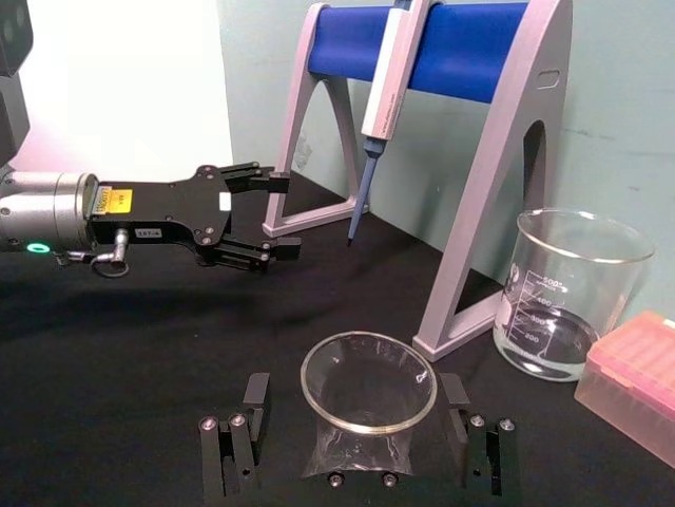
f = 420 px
Pixel 22,418 is how far from the camera in m? Leave out the unit.
=> 0.293
Who is nearer to the camera, pixel 235,259 or pixel 288,293?
=> pixel 235,259
Is pixel 68,112 more than 1.5 m from where the picture was taken?
=> No.
How far back from the lens is pixel 398,211 in m? Leave out the unit.
=> 0.582
how far is it pixel 68,112 to pixel 398,211
Answer in m. Leave out the unit.
=> 0.720
How far from pixel 288,293 is pixel 154,280 in m? Leave out the unit.
=> 0.150
which one closer to camera, pixel 154,280 or pixel 121,258?
=> pixel 121,258
Pixel 121,258 and pixel 235,259: distance in m? Leave out the unit.
=> 0.076
